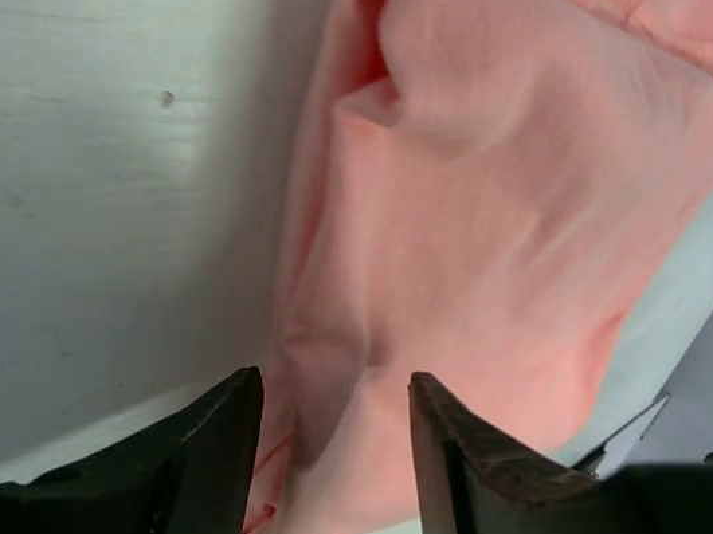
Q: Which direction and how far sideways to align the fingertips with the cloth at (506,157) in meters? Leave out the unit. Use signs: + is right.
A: 0.047
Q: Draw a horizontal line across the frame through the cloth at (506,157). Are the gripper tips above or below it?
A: below
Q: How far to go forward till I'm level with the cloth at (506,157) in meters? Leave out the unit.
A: 0.045
